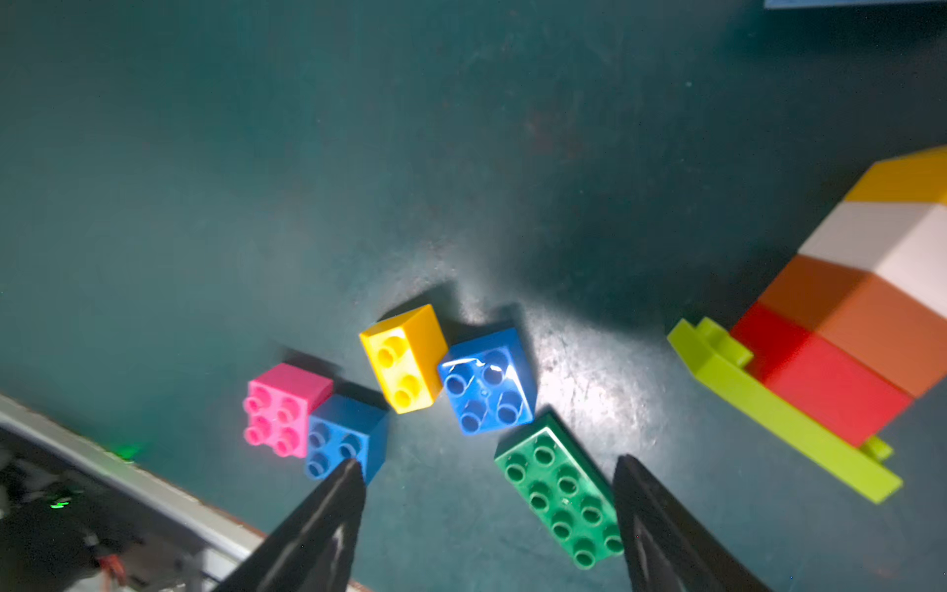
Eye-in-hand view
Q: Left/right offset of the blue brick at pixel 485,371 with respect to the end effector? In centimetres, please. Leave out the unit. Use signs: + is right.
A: 0.2
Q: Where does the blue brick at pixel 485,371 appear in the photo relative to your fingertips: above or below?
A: Above.
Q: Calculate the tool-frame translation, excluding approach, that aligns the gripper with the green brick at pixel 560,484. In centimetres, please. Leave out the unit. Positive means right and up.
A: 3.5, -4.7
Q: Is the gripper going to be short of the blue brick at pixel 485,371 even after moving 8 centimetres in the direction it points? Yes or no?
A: No.
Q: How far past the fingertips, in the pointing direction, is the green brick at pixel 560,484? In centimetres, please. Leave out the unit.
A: 3.3
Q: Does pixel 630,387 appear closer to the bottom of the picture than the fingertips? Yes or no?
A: No.
